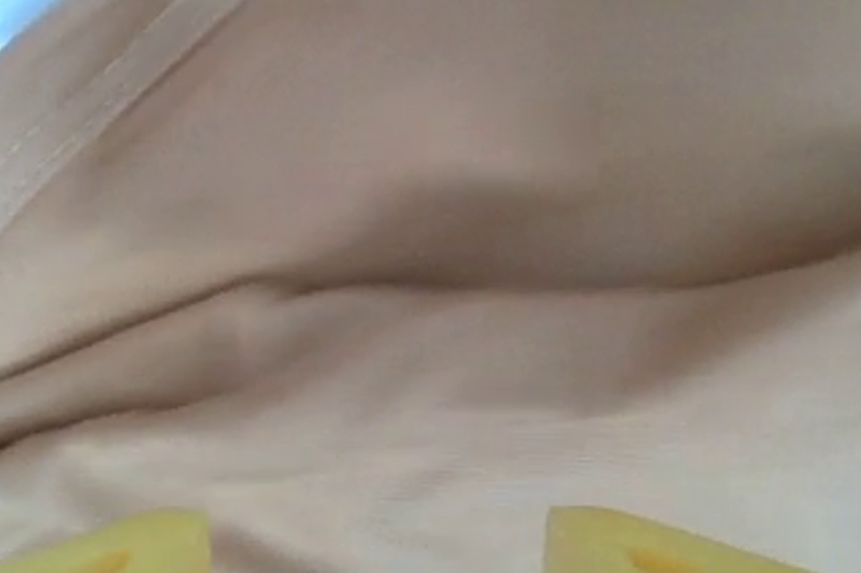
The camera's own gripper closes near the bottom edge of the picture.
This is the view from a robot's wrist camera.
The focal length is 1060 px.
Vertically, in the tool's frame, how far is it from the tool tip's line to the cloth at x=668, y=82? Answer in centimeters. Just the number. Use signs: + is down.
-3.0
Where does the cloth sit laterally compared with the fingertips? Answer in centimeters. Just the number. Positive means right.
3.2
Robot, how far forward along the gripper's axis is the cloth from your fingertips? Answer in centimeters. Just the number.
3.9
